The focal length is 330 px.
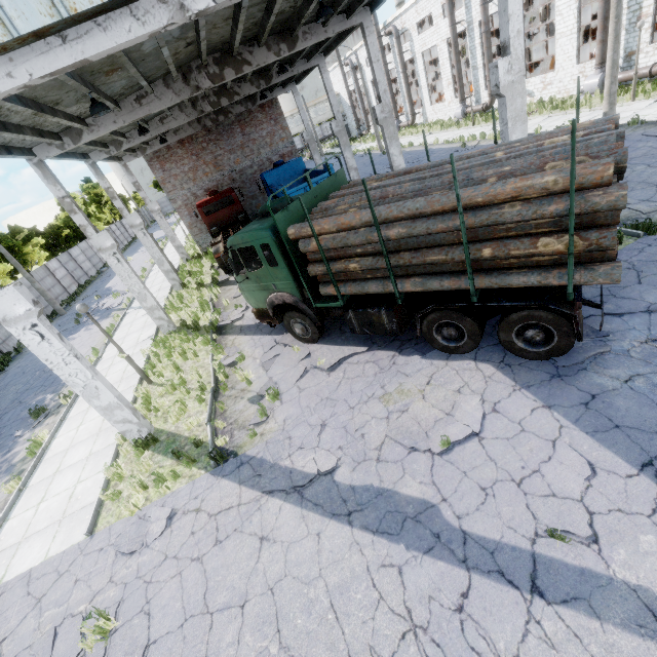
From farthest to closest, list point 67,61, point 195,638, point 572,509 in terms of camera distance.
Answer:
point 67,61
point 195,638
point 572,509

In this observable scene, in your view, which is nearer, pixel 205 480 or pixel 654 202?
pixel 205 480

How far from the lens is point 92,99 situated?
8594mm

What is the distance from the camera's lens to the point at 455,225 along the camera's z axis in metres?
5.41

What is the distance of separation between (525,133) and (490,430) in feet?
26.5

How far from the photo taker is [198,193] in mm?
25234

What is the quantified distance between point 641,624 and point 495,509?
5.38 ft

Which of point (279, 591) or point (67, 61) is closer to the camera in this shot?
point (279, 591)

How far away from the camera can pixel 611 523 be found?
4.16m

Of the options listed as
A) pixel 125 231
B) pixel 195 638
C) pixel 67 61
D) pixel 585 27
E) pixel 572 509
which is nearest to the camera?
pixel 572 509

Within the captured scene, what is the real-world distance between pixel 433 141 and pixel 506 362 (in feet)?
90.6

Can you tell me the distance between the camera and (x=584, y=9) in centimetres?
3547

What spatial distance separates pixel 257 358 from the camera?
10523mm

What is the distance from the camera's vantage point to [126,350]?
50.5ft

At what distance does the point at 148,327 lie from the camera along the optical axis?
16891mm

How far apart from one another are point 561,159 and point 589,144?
53 centimetres

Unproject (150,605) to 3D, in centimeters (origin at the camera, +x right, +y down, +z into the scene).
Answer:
(-296, 460, 546)

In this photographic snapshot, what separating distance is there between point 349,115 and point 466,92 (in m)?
27.9

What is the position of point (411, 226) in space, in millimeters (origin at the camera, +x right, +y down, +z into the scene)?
(1467, -1813, 5832)

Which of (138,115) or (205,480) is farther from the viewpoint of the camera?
(138,115)

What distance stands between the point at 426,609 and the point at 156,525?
538 cm

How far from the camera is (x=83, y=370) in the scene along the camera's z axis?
798 cm

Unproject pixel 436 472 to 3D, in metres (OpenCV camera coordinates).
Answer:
(1.81, 2.41, 5.48)
